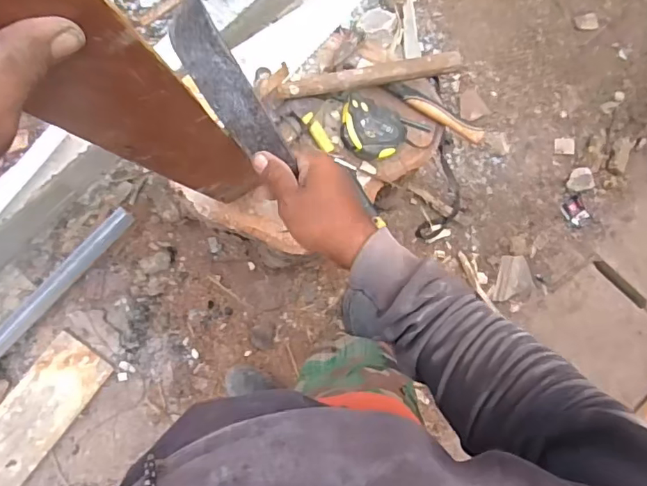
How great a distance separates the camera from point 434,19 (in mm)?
1501

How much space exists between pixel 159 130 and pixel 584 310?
1.44m

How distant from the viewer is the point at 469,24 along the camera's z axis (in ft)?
4.88

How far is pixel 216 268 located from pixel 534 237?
0.93 meters

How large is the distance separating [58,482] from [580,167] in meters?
1.67

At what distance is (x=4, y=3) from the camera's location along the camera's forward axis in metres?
0.22

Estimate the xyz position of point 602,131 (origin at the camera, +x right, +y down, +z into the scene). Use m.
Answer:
(0.834, -0.334, 1.528)

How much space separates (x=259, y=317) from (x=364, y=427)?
986 mm

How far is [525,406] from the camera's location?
1.266ft

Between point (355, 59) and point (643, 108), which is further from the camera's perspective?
point (643, 108)

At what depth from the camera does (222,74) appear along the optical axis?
19.23 inches

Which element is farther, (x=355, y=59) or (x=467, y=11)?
(x=467, y=11)

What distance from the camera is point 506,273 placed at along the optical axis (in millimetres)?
1478

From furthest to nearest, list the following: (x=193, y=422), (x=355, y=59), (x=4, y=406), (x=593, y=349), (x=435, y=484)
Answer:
1. (x=593, y=349)
2. (x=4, y=406)
3. (x=355, y=59)
4. (x=193, y=422)
5. (x=435, y=484)

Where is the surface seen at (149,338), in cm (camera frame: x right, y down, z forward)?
(-44.6, 24.5, 130.8)

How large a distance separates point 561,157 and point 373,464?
137.3 centimetres

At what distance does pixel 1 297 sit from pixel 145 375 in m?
0.39

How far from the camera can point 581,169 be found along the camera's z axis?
1.53m

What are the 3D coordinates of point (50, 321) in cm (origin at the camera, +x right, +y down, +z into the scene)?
(-68.5, 19.6, 128.2)

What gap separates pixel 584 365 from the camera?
1460 millimetres

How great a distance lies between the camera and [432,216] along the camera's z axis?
1.44 m

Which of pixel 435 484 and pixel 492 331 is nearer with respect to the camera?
pixel 435 484

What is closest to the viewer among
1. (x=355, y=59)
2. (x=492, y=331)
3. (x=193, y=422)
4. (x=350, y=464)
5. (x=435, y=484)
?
(x=435, y=484)
